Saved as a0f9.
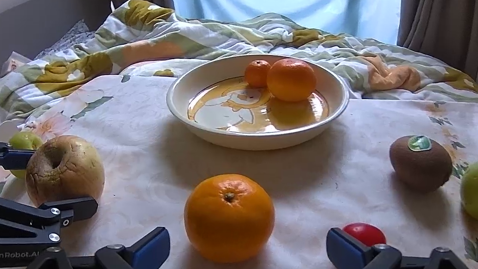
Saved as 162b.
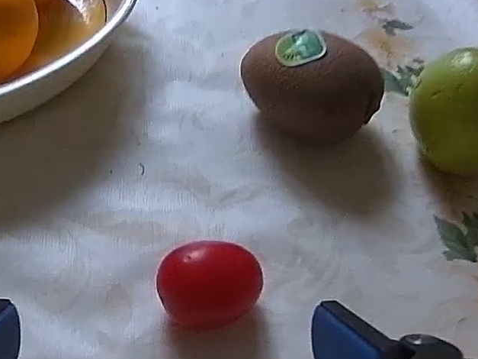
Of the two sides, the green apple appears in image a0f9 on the left.
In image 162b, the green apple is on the right.
